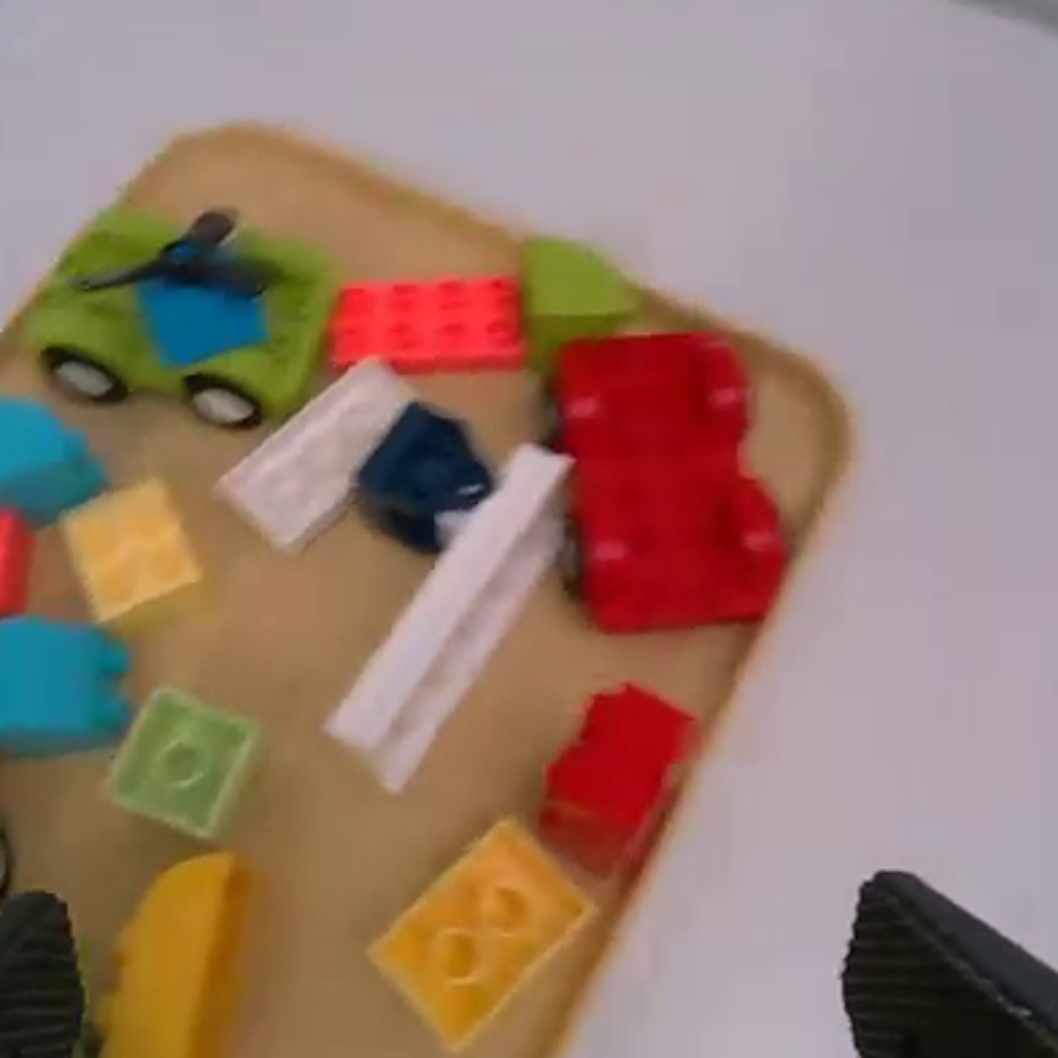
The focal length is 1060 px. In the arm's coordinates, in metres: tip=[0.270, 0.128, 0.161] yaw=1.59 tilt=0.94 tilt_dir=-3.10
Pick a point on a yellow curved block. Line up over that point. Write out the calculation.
Yellow curved block: at (179, 989)
Spot straight below the gripper: (492, 1052)
Offset right in the picture ≈ -0.074 m
Offset up in the picture ≈ 0.012 m
Picture right, in the arm's axes = (cos(yaw), sin(yaw)) = (cos(1.59), sin(1.59)) = (-0.019, 1.000)
Picture up, in the arm's axes = (-sin(yaw), cos(yaw)) = (-1.000, -0.019)
Move = offset right × picture right + offset up × picture up = -0.074 × (-0.019, 1.000) + 0.012 × (-1.000, -0.019) = (-0.011, -0.074) m
Target = tip + move = (0.270, 0.128) + (-0.011, -0.074) = (0.259, 0.054) m
Length of the move = √((-0.011)² + (-0.074)²) = 0.075 m
Lined up before the move (within 0.02 m)? 0.075 ≥ 0.02, so no
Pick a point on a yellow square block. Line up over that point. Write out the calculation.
Yellow square block: at (487, 932)
Spot straight below the gripper: (492, 1052)
Offset right in the picture ≈ -0.001 m
Offset up in the picture ≈ 0.026 m
Picture right, in the arm's axes = (cos(yaw), sin(yaw)) = (cos(1.59), sin(1.59)) = (-0.019, 1.000)
Picture up, in the arm's axes = (-sin(yaw), cos(yaw)) = (-1.000, -0.019)
Move = offset right × picture right + offset up × picture up = -0.001 × (-0.019, 1.000) + 0.026 × (-1.000, -0.019) = (-0.026, -0.001) m
Target = tip + move = (0.270, 0.128) + (-0.026, -0.001) = (0.244, 0.127) m
Length of the move = √((-0.026)² + (-0.001)²) = 0.026 m
Lined up before the move (within 0.02 m)? 0.026 ≥ 0.02, so no
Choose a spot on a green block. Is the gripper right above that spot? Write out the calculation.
Green block: at (187, 765)
Spot straight below the gripper: (492, 1052)
Offset right in the picture ≈ -0.081 m
Offset up in the picture ≈ 0.071 m
Picture right, in the arm's axes = (cos(yaw), sin(yaw)) = (cos(1.59), sin(1.59)) = (-0.019, 1.000)
Picture up, in the arm's axes = (-sin(yaw), cos(yaw)) = (-1.000, -0.019)
Move = offset right × picture right + offset up × picture up = -0.081 × (-0.019, 1.000) + 0.071 × (-1.000, -0.019) = (-0.069, -0.082) m
Target = tip + move = (0.270, 0.128) + (-0.069, -0.082) = (0.201, 0.046) m
Length of the move = √((-0.069)² + (-0.082)²) = 0.107 m
Lined up (within 0.02 m)? 0.107 ≥ 0.02, so no
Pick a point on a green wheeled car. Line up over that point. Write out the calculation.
Green wheeled car: at (282, 365)
Spot straight below the gripper: (492, 1052)
Offset right in the picture ≈ -0.061 m
Offset up in the picture ≈ 0.198 m
Picture right, in the arm's axes = (cos(yaw), sin(yaw)) = (cos(1.59), sin(1.59)) = (-0.019, 1.000)
Picture up, in the arm's axes = (-sin(yaw), cos(yaw)) = (-1.000, -0.019)
Move = offset right × picture right + offset up × picture up = -0.061 × (-0.019, 1.000) + 0.198 × (-1.000, -0.019) = (-0.197, -0.065) m
Target = tip + move = (0.270, 0.128) + (-0.197, -0.065) = (0.073, 0.063) m
Length of the move = √((-0.197)² + (-0.065)²) = 0.207 m
Lined up before the move (within 0.02 m)? 0.207 ≥ 0.02, so no
